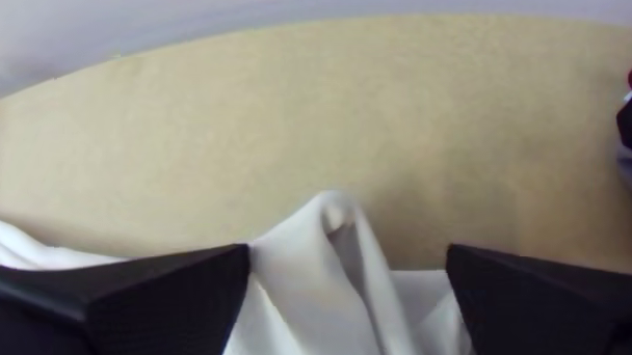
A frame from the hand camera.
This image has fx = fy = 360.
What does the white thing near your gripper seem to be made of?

It seems to be made of soft fabric.

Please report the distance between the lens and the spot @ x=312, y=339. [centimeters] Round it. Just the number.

12

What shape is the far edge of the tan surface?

A gentle curve

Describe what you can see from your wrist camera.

A piece of white cloth is bunched up into a peak between two dark gripper fingers at the bottom of the view. Behind it is a plain tan surface with a curved far edge, and a pale greyish area lies beyond that. Part of something dark, with bits of red and pale purple-grey, shows at the right edge.

